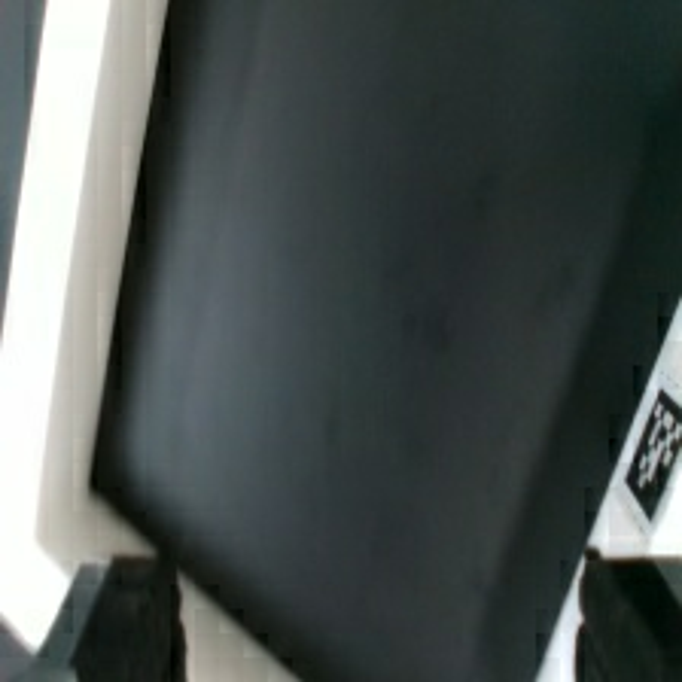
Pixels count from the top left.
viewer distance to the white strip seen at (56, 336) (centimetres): 16.2
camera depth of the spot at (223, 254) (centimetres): 18.0
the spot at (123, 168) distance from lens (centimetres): 17.3
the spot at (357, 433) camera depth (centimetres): 17.8
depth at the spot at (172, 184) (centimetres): 18.1
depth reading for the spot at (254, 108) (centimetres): 17.3
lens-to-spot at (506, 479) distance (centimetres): 17.0
